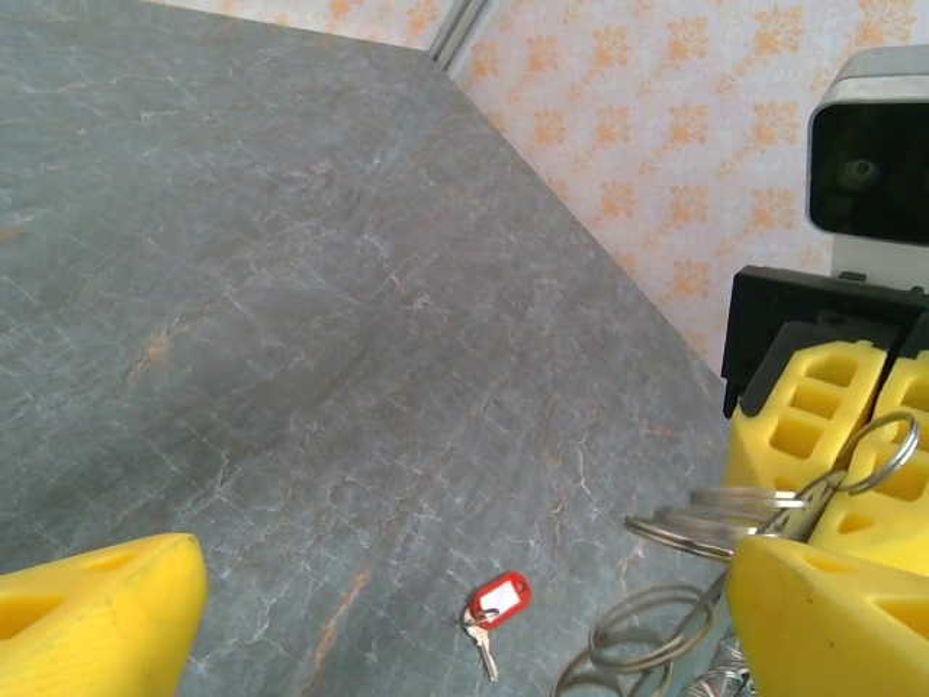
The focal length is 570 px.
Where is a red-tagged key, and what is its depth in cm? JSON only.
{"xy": [504, 596], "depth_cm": 33.9}
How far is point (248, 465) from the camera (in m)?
0.30
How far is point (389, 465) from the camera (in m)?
0.35
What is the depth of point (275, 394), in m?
0.34
